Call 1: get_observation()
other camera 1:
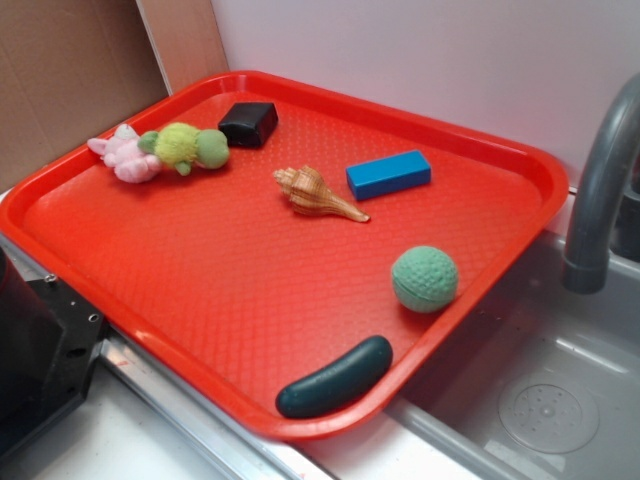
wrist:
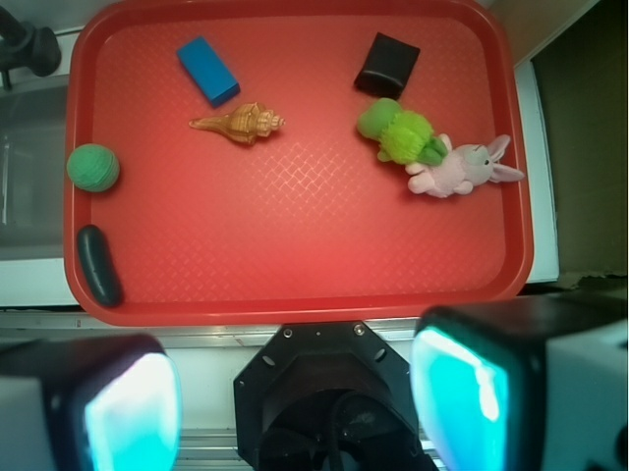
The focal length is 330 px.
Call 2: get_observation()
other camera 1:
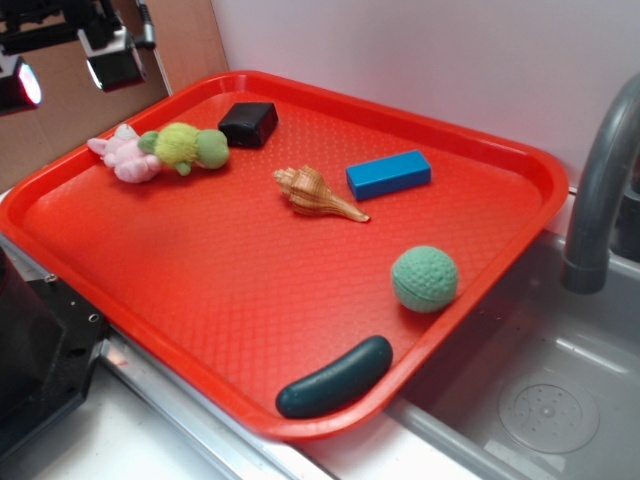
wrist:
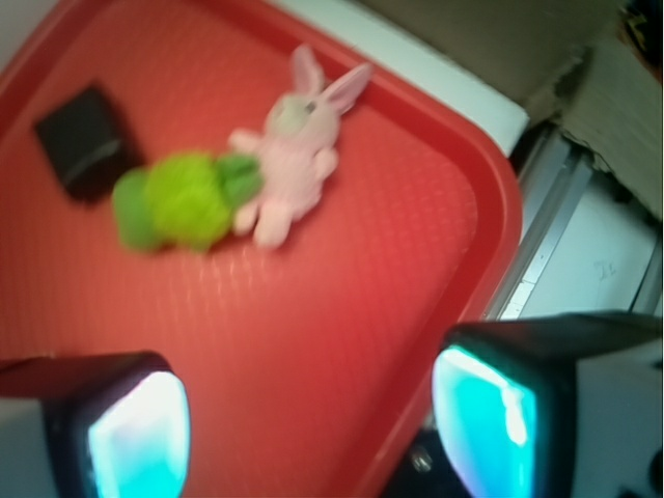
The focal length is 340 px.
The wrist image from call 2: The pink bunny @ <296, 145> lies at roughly 155 millimetres from the camera.
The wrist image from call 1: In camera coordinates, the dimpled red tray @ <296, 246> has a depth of 285 millimetres.
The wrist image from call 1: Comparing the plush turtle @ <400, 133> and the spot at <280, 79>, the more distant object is the spot at <280, 79>.
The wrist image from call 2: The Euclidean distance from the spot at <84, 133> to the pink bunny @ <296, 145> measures 107 millimetres.
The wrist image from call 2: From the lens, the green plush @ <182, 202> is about 143 millimetres away.
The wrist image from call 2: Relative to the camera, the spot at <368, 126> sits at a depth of 191 millimetres.
